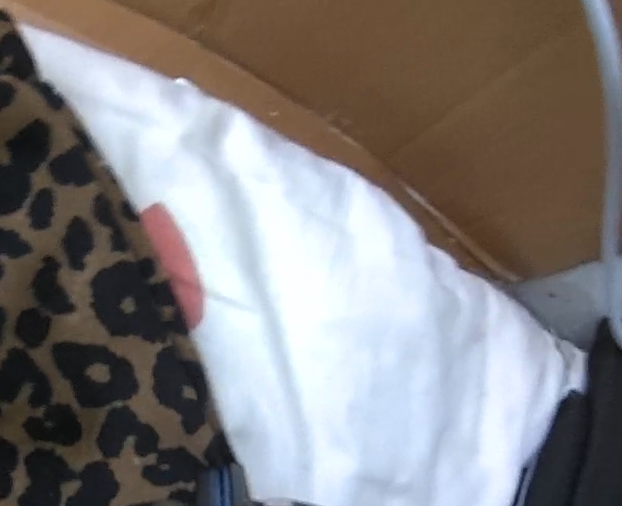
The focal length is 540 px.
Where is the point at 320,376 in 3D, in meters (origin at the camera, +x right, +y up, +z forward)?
(0.004, -0.042, 0.174)

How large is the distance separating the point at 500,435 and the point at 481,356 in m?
0.036

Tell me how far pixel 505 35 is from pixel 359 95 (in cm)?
9.3

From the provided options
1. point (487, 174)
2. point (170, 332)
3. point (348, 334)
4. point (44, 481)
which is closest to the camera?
point (44, 481)

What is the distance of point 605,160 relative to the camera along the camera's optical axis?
0.264 meters

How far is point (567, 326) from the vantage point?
267 millimetres

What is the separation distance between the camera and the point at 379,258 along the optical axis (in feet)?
0.653

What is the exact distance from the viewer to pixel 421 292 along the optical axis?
20.2cm

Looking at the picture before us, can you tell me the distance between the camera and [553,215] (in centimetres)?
31.4

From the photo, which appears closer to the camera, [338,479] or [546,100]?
[338,479]

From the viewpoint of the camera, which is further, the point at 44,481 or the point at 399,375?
the point at 399,375

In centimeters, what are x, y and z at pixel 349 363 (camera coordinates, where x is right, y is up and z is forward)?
(1.4, -3.8, 18.0)

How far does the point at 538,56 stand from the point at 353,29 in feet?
0.314

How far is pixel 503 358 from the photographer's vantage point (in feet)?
0.704

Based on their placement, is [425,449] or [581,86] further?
[581,86]

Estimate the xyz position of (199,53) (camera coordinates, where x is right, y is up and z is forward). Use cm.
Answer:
(-5.7, 11.2, 26.8)

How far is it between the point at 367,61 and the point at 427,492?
21.4 cm

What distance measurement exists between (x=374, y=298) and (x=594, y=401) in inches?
5.50

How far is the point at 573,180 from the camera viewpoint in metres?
0.286

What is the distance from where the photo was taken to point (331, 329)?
181mm

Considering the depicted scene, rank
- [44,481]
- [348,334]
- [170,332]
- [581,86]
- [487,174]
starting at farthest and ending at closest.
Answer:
[487,174]
[581,86]
[348,334]
[170,332]
[44,481]

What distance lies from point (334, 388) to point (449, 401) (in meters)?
0.053

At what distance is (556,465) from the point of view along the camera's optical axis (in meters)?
0.218
